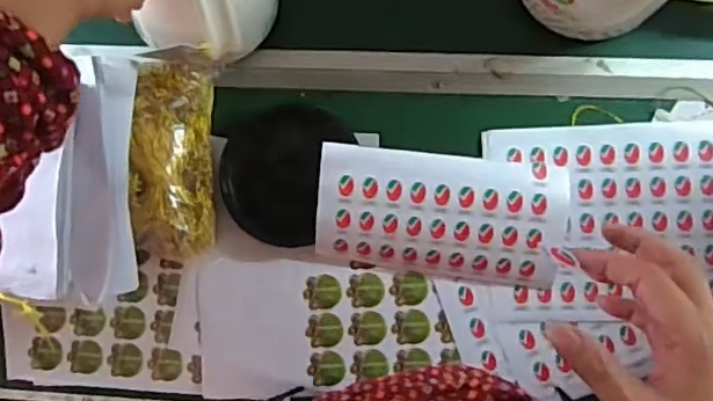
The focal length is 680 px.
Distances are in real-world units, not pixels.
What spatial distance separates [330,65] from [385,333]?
0.894ft

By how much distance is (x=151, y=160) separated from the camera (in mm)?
608

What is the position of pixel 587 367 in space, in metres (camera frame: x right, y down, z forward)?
(0.120, 0.087, 0.366)

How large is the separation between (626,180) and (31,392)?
2.064ft

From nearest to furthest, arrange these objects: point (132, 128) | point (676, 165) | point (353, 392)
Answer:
point (353, 392), point (132, 128), point (676, 165)

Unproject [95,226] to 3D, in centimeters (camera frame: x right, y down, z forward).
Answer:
(-22.5, 2.3, 57.7)

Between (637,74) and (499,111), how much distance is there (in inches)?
5.40

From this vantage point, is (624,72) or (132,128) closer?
(132,128)

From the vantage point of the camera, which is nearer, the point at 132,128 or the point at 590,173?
the point at 132,128

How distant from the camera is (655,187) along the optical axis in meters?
0.672

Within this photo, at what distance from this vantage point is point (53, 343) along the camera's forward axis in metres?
0.667

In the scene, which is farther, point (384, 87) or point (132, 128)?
point (384, 87)

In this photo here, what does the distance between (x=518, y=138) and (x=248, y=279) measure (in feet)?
0.990

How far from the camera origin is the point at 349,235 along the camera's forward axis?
642 millimetres

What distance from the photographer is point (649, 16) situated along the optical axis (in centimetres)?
64.6

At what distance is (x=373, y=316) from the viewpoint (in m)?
0.678

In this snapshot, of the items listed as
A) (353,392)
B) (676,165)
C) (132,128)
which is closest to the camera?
(353,392)

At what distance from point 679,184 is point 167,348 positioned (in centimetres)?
52.5

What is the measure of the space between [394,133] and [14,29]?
15.64 inches

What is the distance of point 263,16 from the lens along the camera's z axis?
64.3 centimetres

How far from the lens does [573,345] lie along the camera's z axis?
37.0 cm

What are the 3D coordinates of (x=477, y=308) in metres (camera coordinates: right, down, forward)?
(0.117, 0.106, 0.676)

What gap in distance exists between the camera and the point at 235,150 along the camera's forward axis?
0.649 metres
